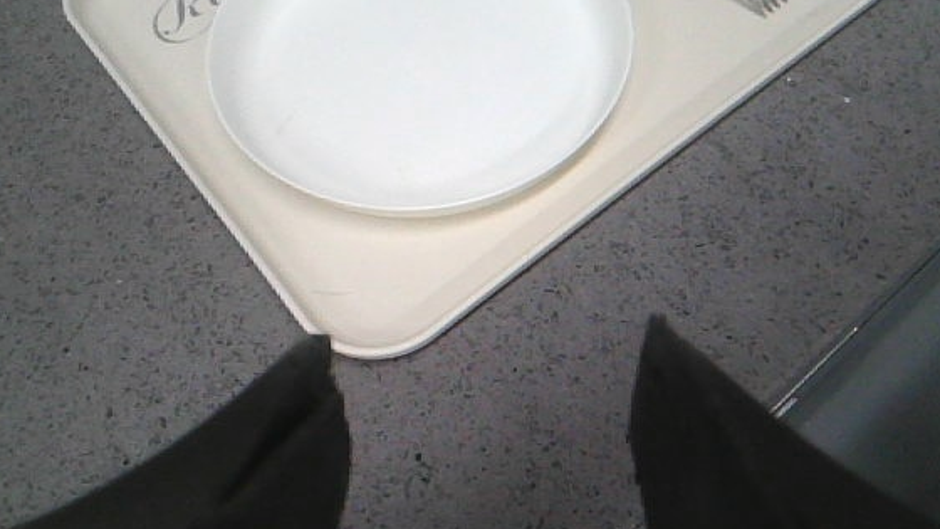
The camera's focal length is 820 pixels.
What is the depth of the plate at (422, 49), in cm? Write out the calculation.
True size ≈ 18.2 cm
Edges: (208, 53), (630, 53)
Apparent size = 630 - 208 = 422 px
Distance from the camera = focal length × true size / apparent size = 820 × 18.2 / 422 = 35.4 cm
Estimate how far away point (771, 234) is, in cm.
31.8
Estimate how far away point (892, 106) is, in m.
0.348
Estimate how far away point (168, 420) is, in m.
0.290
